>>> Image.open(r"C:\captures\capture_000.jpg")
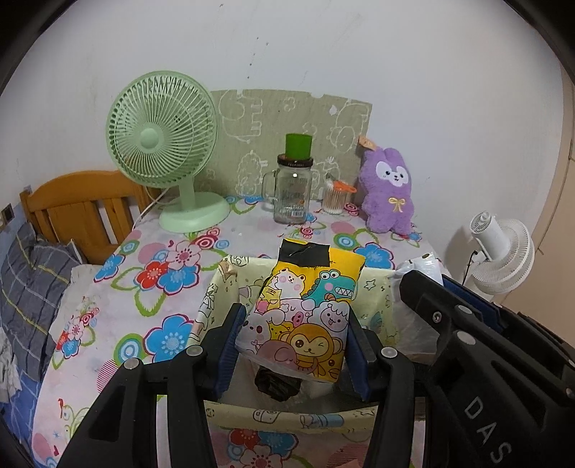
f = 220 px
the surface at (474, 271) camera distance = 560 mm
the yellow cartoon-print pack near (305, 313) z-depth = 101 mm
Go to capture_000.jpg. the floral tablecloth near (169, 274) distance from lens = 329 mm
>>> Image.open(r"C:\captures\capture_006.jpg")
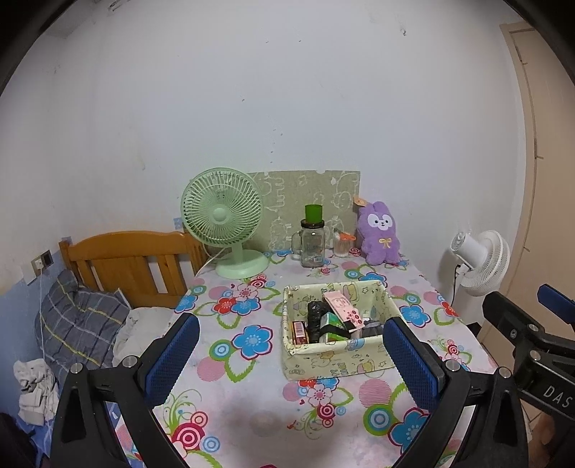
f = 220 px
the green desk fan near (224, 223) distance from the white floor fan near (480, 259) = 926 mm
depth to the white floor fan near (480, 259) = 634 mm
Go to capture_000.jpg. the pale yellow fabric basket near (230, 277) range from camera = 223 mm
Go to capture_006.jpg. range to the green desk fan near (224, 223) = 528 mm
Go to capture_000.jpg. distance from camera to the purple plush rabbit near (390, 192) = 447 mm
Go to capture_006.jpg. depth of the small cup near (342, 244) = 720 mm
